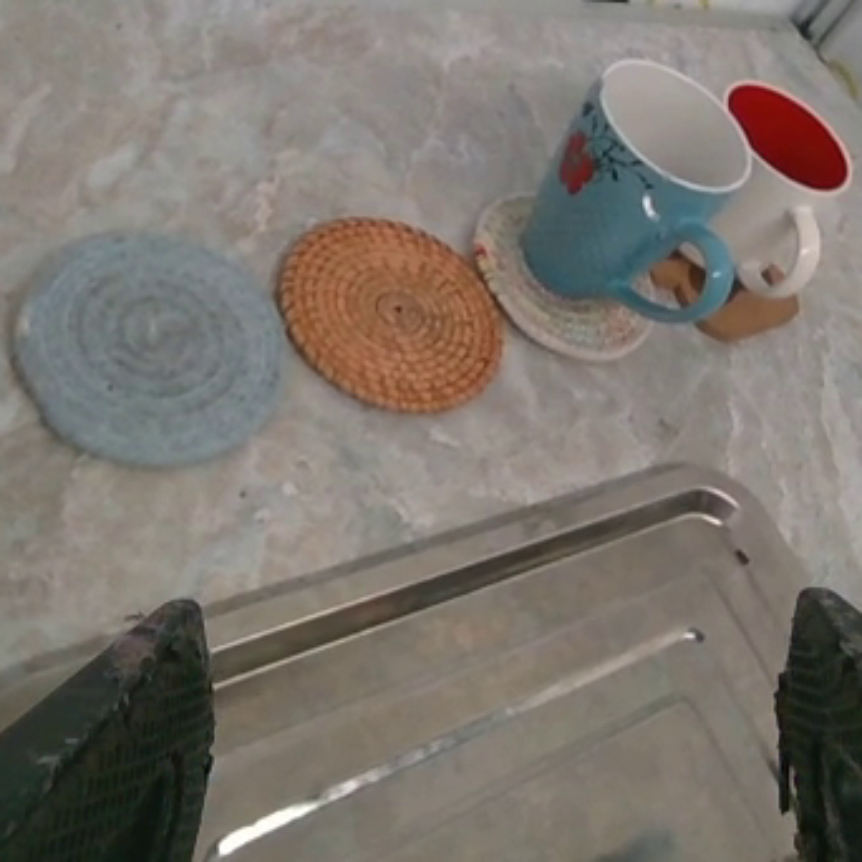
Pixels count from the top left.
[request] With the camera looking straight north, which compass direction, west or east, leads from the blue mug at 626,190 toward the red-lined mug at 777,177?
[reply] east
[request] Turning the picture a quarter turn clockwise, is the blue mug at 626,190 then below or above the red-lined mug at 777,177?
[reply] above
